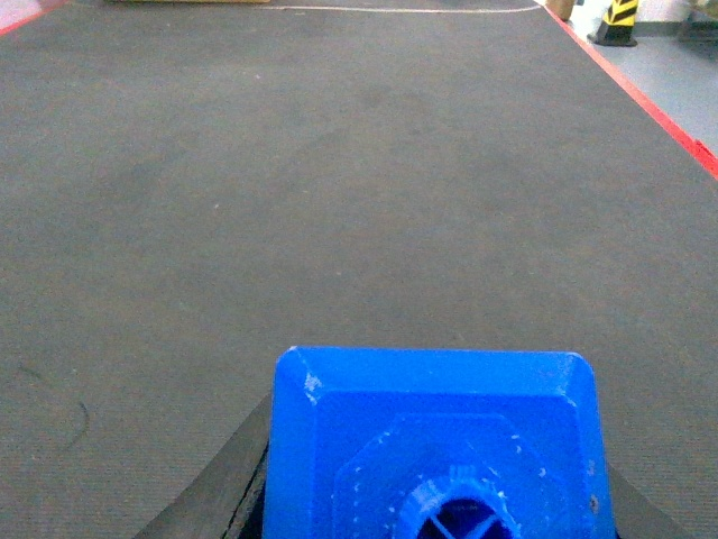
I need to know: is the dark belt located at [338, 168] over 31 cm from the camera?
Yes
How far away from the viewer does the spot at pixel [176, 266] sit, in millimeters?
I'd say 446 mm.
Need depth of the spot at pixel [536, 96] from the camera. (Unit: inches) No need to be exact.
Somewhere near 31 in.
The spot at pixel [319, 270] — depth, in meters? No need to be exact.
Maybe 0.44 m.
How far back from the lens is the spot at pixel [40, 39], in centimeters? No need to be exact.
Roughly 99 cm from the viewpoint.
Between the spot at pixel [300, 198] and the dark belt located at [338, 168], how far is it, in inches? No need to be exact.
My estimate is 3 in.
